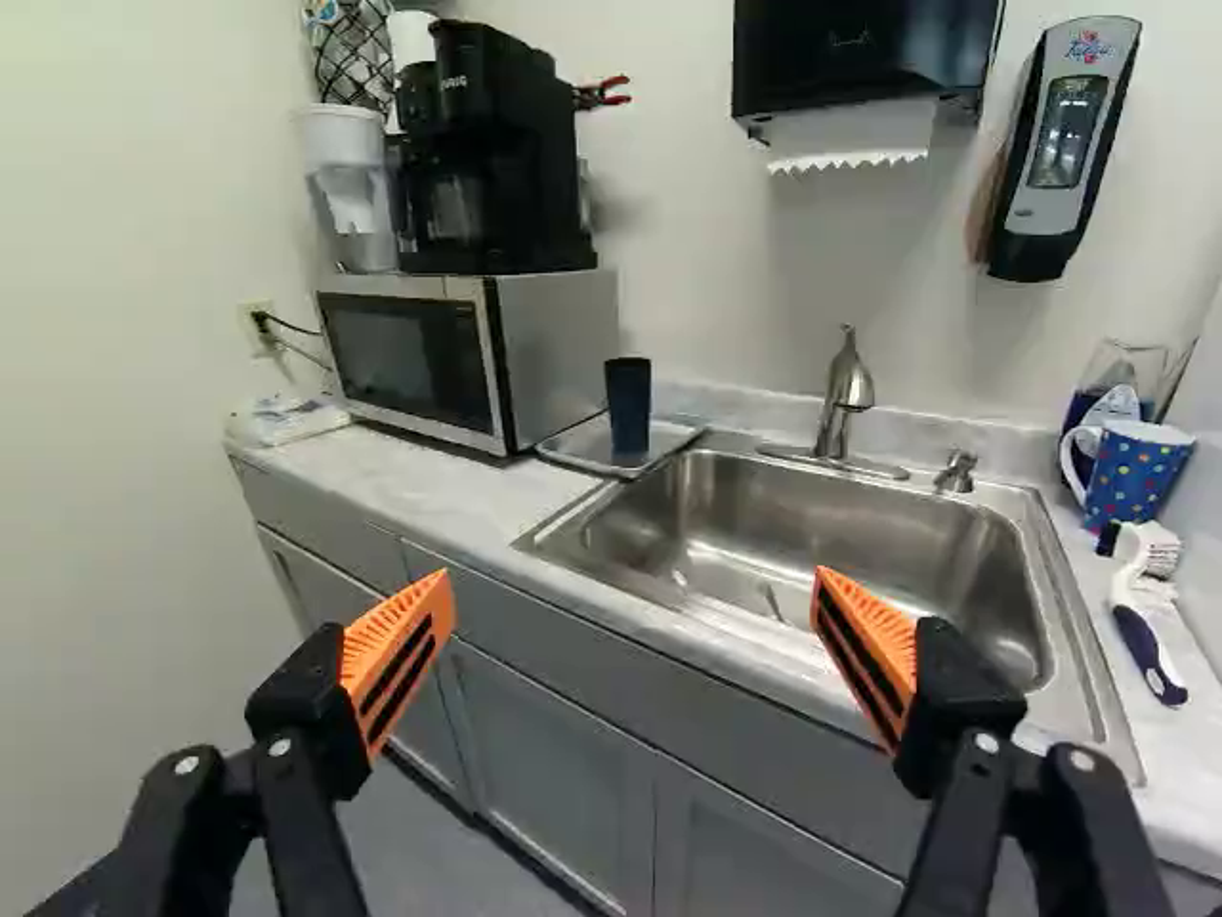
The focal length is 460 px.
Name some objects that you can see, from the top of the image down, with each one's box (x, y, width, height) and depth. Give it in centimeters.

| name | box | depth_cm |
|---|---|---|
| black paper towel dispenser | [733, 0, 271, 139] | 55.3 |
| black coffee maker | [390, 19, 208, 256] | 76.8 |
| silver microwave | [317, 269, 304, 188] | 73.4 |
| metal faucet | [760, 325, 151, 156] | 59.1 |
| dark blue cup | [605, 357, 46, 98] | 81.2 |
| gray tray | [537, 413, 169, 67] | 89.1 |
| blue polka dot mug | [1060, 420, 135, 113] | 56.1 |
| stainless steel sink | [516, 432, 624, 349] | 92.1 |
| metal faucet | [934, 449, 44, 44] | 72.5 |

